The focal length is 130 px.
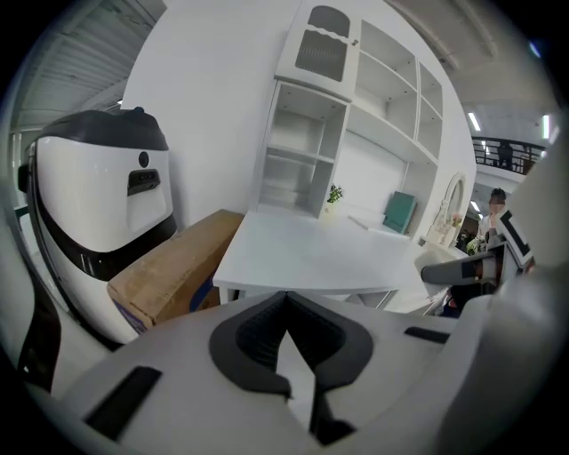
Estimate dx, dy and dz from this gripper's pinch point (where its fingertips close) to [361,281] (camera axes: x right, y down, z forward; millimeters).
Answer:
(142, 53, 124)

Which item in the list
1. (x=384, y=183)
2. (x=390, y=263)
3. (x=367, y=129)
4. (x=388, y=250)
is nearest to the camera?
(x=390, y=263)

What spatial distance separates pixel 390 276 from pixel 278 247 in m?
0.282

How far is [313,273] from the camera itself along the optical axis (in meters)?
0.233

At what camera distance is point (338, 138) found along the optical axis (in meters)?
0.437

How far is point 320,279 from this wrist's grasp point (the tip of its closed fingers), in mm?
128

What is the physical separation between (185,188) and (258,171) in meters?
0.519

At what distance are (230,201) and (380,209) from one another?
97.9cm

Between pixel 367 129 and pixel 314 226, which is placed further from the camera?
pixel 367 129

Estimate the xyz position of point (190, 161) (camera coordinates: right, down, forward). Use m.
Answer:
(-0.510, -0.359, 0.597)

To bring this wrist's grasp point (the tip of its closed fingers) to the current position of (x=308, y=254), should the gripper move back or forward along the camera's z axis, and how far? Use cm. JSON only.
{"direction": "forward", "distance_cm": 17.9}

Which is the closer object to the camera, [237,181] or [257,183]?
[257,183]

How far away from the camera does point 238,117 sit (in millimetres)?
539

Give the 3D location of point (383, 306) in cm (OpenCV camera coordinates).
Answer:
(26.1, 20.9, 27.9)

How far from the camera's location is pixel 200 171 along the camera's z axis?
0.626 m

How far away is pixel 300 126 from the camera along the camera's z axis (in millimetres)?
591

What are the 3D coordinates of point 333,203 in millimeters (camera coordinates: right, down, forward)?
(250, -126, 662)

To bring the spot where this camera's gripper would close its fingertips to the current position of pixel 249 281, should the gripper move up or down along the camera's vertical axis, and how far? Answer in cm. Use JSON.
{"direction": "down", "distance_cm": 2.5}

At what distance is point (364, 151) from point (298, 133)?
40.4cm

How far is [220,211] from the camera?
0.638m

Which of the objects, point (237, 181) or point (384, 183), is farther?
point (384, 183)

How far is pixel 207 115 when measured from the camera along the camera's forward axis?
514 mm

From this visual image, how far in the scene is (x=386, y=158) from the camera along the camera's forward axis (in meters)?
0.688

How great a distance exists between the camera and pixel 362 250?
0.376m

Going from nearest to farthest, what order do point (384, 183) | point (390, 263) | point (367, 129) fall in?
point (390, 263), point (367, 129), point (384, 183)

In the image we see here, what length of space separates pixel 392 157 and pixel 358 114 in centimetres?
47.8

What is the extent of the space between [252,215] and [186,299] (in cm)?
30.8
